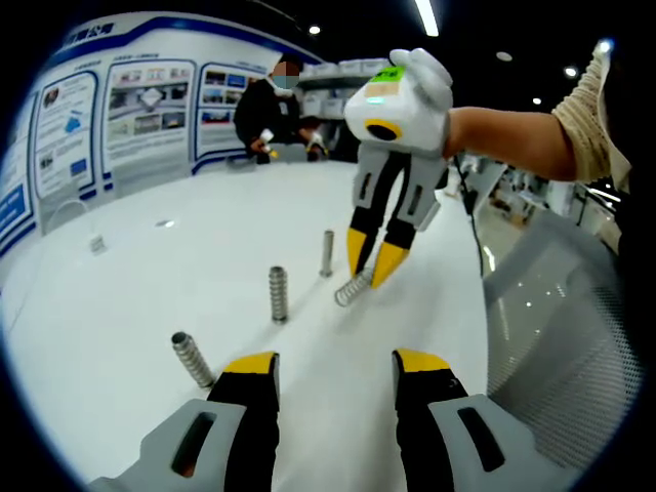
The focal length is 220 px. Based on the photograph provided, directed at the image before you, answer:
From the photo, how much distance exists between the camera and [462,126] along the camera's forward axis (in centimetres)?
16.8

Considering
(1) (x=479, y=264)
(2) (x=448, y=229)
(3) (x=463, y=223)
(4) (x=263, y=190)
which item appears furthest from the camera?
(4) (x=263, y=190)

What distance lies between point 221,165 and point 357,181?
242.4cm

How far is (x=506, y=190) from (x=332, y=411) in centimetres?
504.2

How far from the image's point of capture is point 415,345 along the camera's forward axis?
0.599ft

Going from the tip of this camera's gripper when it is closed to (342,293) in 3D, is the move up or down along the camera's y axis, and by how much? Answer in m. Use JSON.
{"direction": "up", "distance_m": 0.022}

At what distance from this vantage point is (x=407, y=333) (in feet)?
0.645

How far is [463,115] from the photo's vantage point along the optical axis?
16.8 cm

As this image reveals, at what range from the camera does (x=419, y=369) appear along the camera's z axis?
8.2 centimetres

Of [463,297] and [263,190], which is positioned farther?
[263,190]

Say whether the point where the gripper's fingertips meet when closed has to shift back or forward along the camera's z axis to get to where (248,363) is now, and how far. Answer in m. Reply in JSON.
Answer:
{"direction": "back", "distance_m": 0.027}

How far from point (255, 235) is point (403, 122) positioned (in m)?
0.304

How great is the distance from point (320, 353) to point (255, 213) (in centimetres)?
36.5

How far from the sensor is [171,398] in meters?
0.104

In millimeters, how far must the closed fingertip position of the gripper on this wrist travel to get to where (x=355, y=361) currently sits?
64

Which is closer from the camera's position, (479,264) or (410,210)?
(410,210)

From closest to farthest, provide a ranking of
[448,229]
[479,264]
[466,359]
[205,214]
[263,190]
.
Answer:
1. [466,359]
2. [479,264]
3. [205,214]
4. [448,229]
5. [263,190]

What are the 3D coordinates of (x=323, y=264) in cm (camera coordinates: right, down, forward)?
(-0.9, 1.7, 26.7)

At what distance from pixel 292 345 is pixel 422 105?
0.214m

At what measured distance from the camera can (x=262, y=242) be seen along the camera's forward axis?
1.113ft

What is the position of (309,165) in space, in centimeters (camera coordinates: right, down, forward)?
(-14.1, -55.0, 132.8)

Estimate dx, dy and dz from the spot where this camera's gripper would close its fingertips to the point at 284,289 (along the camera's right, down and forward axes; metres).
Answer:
(-0.043, -0.025, 0.067)

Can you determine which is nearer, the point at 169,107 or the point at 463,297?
the point at 463,297

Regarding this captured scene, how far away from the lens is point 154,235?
12.85 inches

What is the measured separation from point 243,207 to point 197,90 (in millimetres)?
2057

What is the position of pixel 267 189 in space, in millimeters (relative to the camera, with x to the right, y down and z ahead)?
(-207, -200, 666)

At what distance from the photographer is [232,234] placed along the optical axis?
35.6 cm
